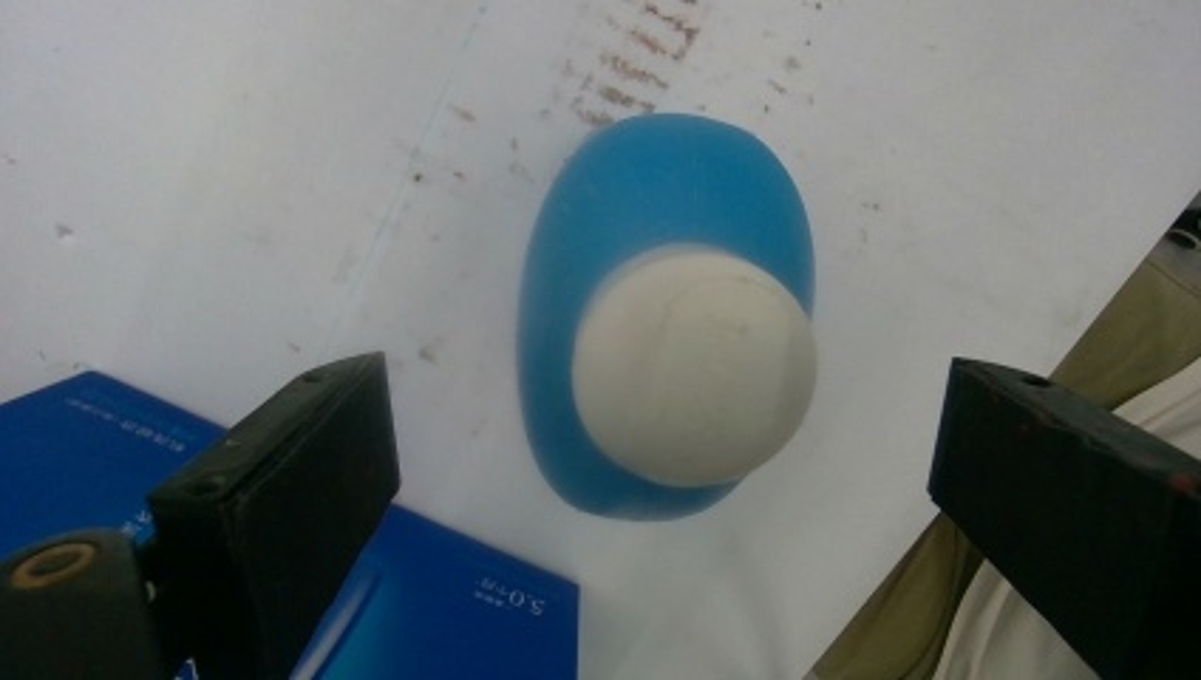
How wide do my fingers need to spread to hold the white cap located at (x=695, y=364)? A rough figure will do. roughly 30 mm
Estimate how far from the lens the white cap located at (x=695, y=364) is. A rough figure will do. roughly 70 mm
